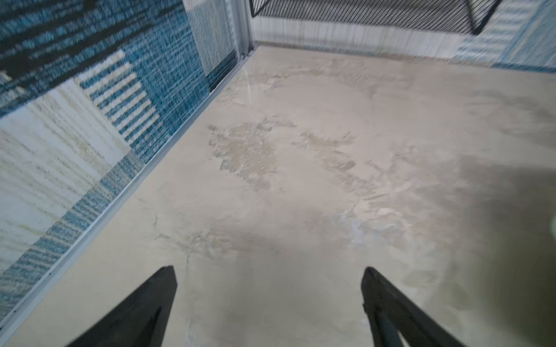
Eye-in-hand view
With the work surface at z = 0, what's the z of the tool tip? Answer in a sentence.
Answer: I'd estimate 9.1 cm.
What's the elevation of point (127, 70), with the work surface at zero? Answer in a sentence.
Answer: It's 7.6 cm up.
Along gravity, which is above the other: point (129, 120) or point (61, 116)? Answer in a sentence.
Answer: It's point (61, 116).
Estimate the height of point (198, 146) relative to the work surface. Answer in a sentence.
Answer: Its height is 0.0 cm.
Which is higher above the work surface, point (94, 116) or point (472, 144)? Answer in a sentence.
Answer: It's point (94, 116).
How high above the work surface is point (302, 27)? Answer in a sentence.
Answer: It's 3.5 cm up.
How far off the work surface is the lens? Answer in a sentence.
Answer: The camera is at 19.6 cm.
